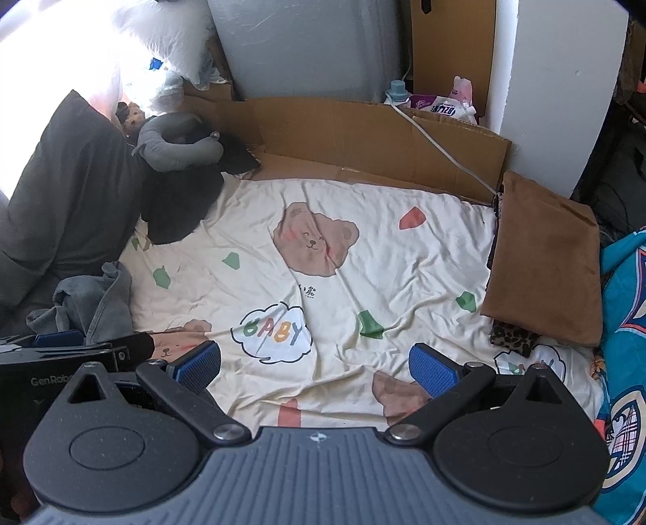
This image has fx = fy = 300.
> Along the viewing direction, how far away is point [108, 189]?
68.7 cm.
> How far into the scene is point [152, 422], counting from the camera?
5.3 cm.
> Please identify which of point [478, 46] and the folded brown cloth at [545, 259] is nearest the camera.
The folded brown cloth at [545, 259].
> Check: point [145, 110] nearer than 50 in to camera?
Yes.
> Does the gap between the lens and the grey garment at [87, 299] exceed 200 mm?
Yes.
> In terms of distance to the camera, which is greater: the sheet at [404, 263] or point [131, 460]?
The sheet at [404, 263].
